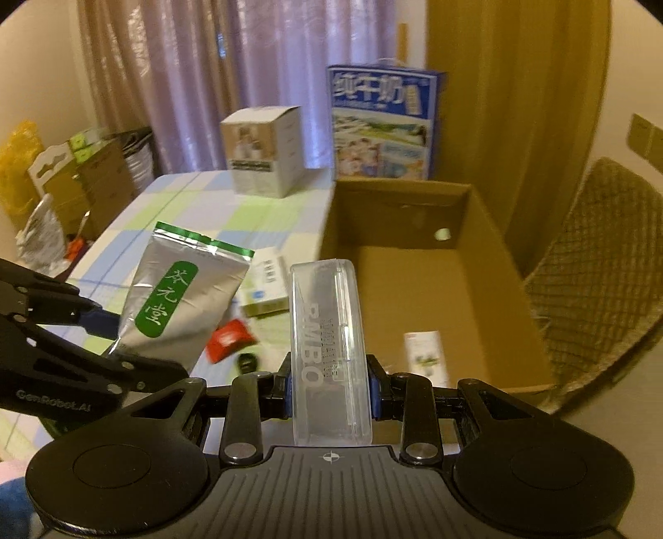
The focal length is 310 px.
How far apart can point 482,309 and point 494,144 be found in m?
0.51

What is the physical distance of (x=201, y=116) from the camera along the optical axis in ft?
4.56

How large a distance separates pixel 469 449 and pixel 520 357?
0.27m

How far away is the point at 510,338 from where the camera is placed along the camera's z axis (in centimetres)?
29.2

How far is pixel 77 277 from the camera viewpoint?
523mm

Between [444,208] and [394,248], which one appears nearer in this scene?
[444,208]

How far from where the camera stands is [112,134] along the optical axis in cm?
149.2

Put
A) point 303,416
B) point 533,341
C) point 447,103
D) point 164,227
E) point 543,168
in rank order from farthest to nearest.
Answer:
point 543,168 > point 447,103 > point 533,341 > point 164,227 > point 303,416

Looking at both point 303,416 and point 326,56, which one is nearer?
point 303,416

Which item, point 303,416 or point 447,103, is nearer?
point 303,416

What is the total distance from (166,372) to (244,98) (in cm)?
156.6

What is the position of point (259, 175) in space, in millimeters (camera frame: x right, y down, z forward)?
(-155, -245, 637)

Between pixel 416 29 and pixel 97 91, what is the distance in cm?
188.9

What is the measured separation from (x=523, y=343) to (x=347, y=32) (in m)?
1.46

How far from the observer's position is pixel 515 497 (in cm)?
3.9

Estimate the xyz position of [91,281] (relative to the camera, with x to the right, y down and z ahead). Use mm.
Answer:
(-499, -13, 512)

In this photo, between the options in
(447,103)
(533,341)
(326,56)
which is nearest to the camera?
(533,341)

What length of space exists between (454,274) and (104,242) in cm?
76.4

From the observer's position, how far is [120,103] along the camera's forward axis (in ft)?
4.46

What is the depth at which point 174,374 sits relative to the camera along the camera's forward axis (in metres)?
0.16

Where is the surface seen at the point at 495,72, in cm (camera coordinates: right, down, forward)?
(38.0, -49.4, 51.2)

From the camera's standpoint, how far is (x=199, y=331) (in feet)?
0.58

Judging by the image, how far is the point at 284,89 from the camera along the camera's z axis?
1338 millimetres
